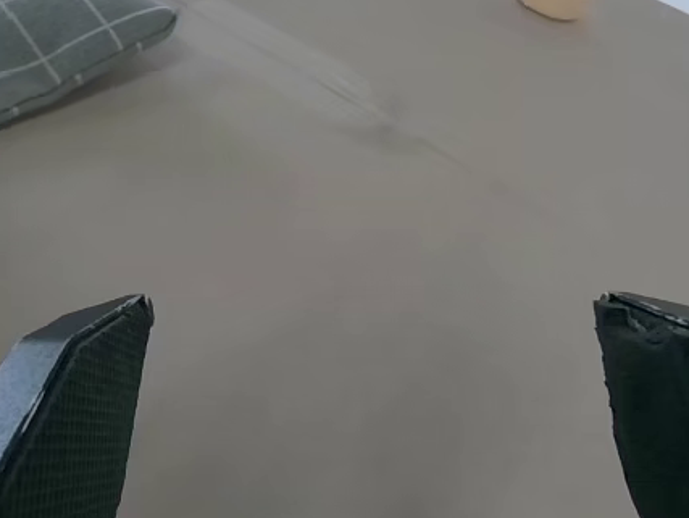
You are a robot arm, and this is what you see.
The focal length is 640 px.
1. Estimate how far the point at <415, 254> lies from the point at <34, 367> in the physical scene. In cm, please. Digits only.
22.1
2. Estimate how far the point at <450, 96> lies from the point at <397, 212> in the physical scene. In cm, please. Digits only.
12.9
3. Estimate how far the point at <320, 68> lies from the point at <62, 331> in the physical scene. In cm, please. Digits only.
32.4
